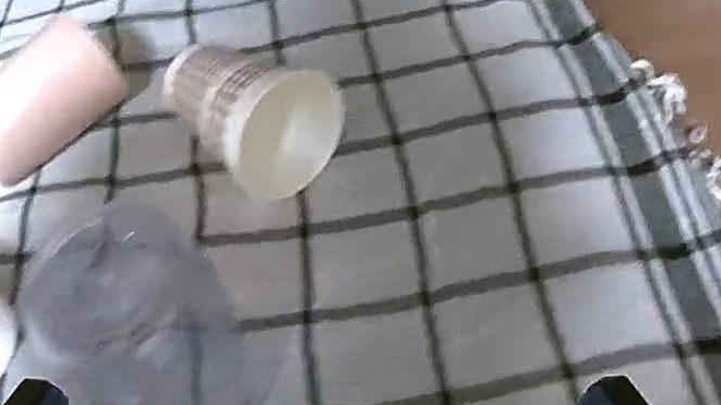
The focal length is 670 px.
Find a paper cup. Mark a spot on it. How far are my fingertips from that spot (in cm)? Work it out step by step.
Where the fingertips would meet: at (328, 383), depth ≈ 12.9 cm
Paper cup: at (273, 124), depth ≈ 35.2 cm
Ahead = object depth - fingertip depth = 35.2 - 12.9 = 22.3 cm
Right of the fingertips ≈ -2.7 cm
Down from the fingertips ≈ -7.5 cm
Straight-line distance = sqrt(ahead^2 + right^2 + down^2) = sqrt(22.3^2 + (-2.7)^2 + (-7.5)^2) = 23.7 cm
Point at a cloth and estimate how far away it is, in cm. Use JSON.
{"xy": [509, 233], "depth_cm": 34.5}
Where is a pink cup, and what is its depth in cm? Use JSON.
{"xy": [61, 81], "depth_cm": 39.5}
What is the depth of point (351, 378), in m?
0.312
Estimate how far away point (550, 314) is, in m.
0.315
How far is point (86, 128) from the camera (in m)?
0.432
